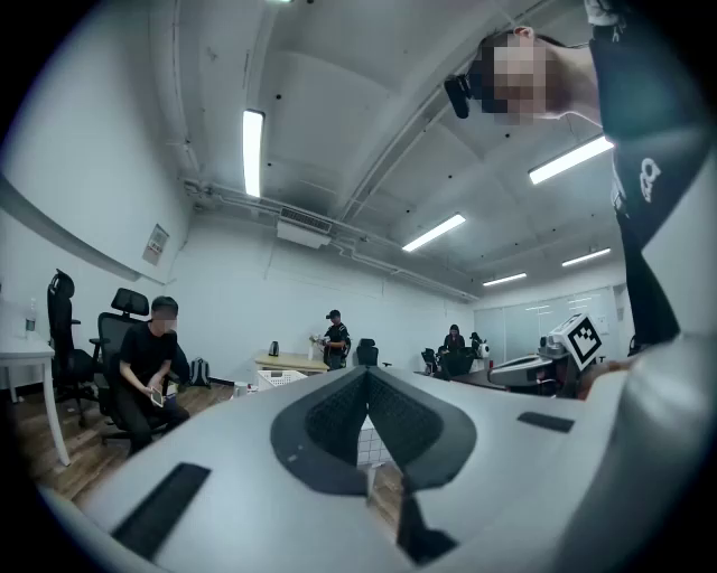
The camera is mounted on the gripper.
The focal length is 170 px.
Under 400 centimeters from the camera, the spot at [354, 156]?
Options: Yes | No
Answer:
Yes
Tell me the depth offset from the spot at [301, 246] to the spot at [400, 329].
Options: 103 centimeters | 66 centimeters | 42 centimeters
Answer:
66 centimeters
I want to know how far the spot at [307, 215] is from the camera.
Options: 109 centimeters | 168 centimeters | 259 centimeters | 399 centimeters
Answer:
259 centimeters
